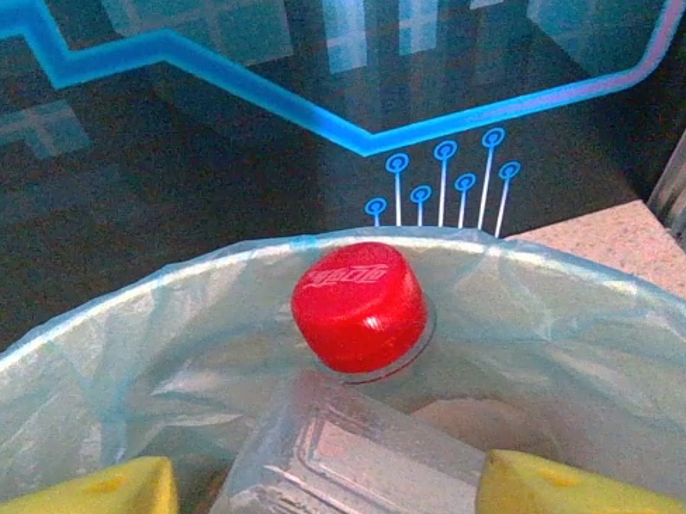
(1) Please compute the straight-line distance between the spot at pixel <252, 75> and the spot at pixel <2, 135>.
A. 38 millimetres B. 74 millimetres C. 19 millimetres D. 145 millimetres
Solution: D.
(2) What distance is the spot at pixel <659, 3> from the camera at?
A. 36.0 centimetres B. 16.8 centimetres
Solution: A.
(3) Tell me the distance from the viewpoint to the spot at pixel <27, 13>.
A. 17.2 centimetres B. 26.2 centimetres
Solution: B.
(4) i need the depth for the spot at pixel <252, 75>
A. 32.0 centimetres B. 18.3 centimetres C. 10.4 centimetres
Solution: A.
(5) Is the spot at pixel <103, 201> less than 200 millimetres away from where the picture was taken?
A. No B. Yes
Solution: A.
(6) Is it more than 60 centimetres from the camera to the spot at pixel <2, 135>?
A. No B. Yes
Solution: A.
